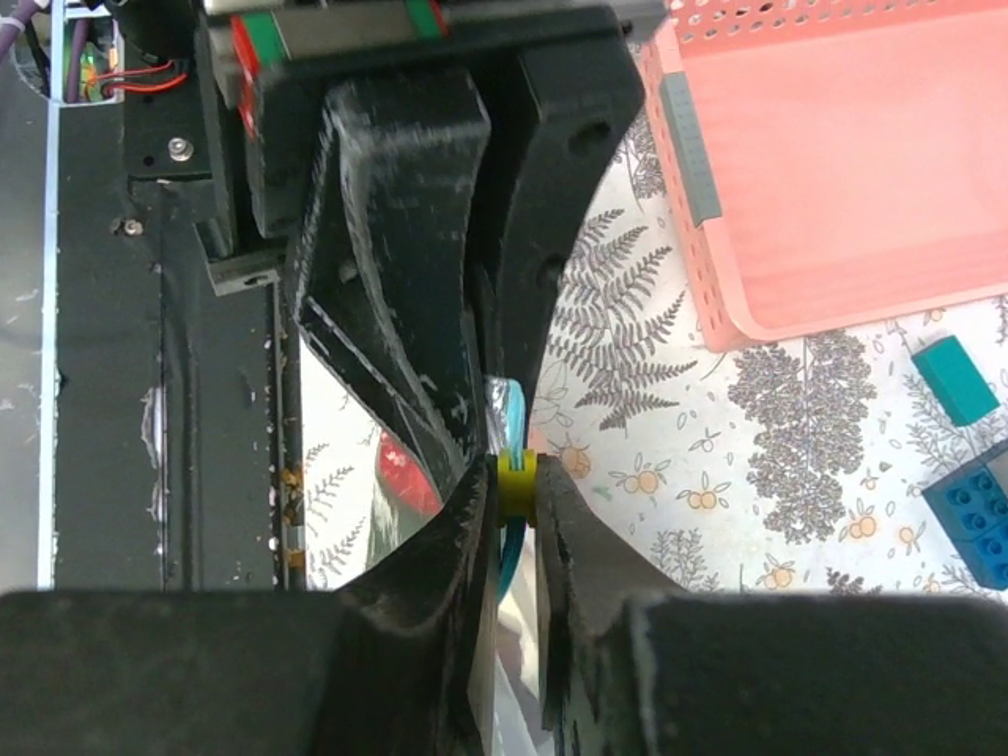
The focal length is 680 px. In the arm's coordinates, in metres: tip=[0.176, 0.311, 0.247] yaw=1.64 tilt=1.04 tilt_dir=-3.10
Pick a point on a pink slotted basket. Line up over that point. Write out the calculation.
Pink slotted basket: pixel (944, 169)
Where the gripper would land: (503, 488)
Error right in the image ≈ 0.283 m
Error up in the image ≈ 0.201 m
Image right, in the arm's axes = (cos(yaw), sin(yaw)) = (cos(1.64), sin(1.64)) = (-0.069, 0.998)
Image up, in the arm's axes = (-sin(yaw), cos(yaw)) = (-0.998, -0.069)
Move = error right × image right + error up × image up = 0.283 × (-0.069, 0.998) + 0.201 × (-0.998, -0.069) = (-0.220, 0.269) m
New position = tip + move = (0.176, 0.311) + (-0.220, 0.269) = (-0.044, 0.580) m
Distance to move = √((-0.220)² + 0.269²) = 0.348 m
Lined up before moving (within 0.02 m)? 0.348 ≥ 0.02, so no
